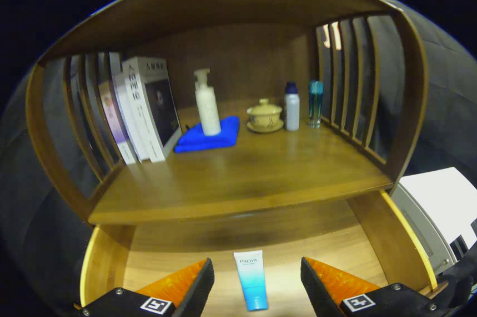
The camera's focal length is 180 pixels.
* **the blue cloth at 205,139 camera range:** 0.372m
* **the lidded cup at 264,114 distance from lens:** 0.371m
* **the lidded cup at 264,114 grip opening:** 0.073m
